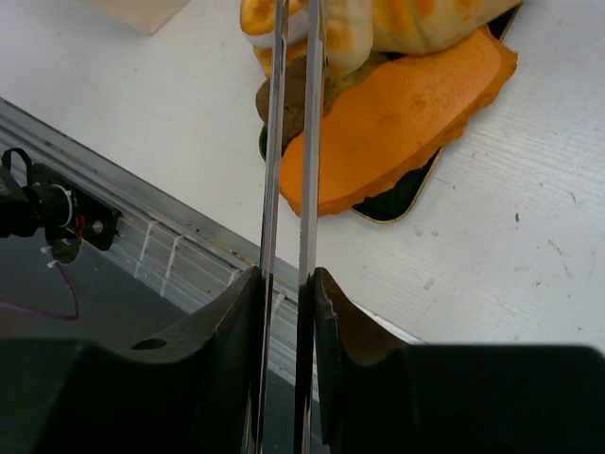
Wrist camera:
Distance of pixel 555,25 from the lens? 310 millimetres.
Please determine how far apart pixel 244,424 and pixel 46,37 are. 703 millimetres.
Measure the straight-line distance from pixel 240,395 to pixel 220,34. 459 millimetres.
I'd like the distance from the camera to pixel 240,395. 81 millimetres.
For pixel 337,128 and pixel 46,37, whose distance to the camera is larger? Pixel 46,37.
